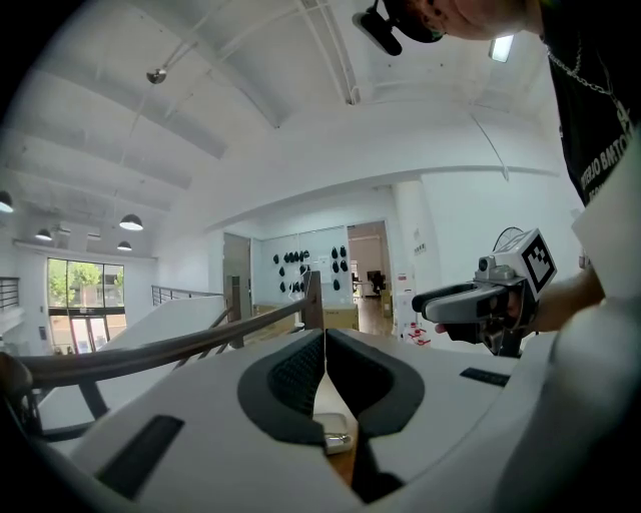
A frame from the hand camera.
The distance from the camera to the point at <319, 308> is 1.54 meters.
As the crow flies, the point at <319, 308> to the point at <233, 209> is 1.83 meters.
In camera coordinates, the point at <294, 262> has a depth of 3.74 meters.
The point at <428, 338> has a depth from the camera of 1.25 meters.
From the viewpoint of this photo, the point at <328, 189> is 1.54 meters away.
Looking at the point at <368, 121> and the point at <233, 209>, the one further back is the point at <233, 209>.
The point at <196, 167> lies at roughly 2.46 meters from the camera.
The point at <428, 338> and the point at <294, 262> are 3.13 meters apart.
